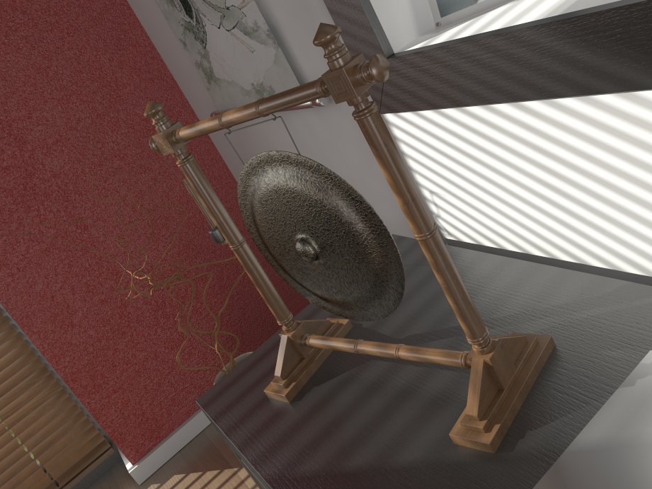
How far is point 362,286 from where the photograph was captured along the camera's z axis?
0.82m

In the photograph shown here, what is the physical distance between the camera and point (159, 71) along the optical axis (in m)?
2.03

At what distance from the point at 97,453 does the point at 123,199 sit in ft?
3.07

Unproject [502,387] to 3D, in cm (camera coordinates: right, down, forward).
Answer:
(22, 17, 77)

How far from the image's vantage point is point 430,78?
0.98m

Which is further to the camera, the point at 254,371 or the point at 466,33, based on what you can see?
the point at 254,371

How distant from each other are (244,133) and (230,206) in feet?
1.38

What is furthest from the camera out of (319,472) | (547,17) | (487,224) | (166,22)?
(166,22)

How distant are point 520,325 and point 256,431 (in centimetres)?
44

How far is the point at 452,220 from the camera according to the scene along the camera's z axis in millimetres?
1236

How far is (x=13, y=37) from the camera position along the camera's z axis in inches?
72.0

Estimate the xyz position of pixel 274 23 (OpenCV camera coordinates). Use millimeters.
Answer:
(-108, -461, 1308)

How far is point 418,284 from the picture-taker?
1115 mm

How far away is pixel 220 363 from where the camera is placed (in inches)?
89.4

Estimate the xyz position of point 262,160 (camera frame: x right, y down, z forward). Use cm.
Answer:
(-8, -11, 81)

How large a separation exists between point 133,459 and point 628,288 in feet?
5.98

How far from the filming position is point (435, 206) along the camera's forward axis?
125 centimetres

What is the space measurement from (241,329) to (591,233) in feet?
5.12

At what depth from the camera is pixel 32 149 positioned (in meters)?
1.89

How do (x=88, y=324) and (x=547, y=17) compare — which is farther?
(x=88, y=324)

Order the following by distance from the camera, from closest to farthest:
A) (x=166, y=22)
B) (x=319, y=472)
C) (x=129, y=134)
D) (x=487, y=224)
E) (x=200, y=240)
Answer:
(x=319, y=472)
(x=487, y=224)
(x=166, y=22)
(x=129, y=134)
(x=200, y=240)

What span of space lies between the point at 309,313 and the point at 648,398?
67 cm
